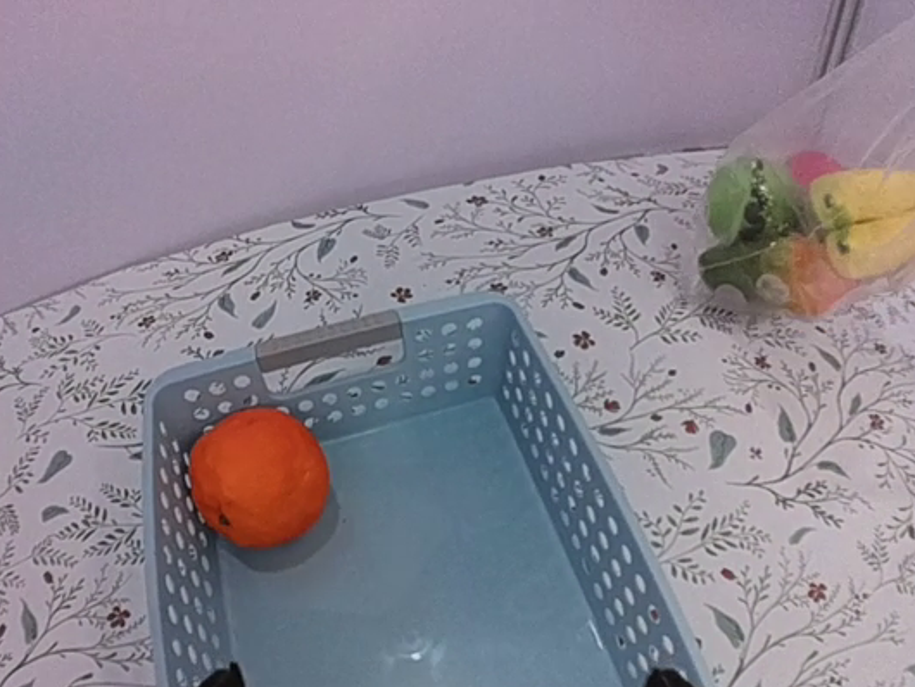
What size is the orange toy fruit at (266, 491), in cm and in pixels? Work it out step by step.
Real size: about 7.1 cm
Edge pixels: (230, 418), (291, 540)
Size in the image = sqrt((291 - 230)^2 + (540 - 418)^2) = 136 px
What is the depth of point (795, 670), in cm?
26.8
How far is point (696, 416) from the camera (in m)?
0.375
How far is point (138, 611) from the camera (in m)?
0.298
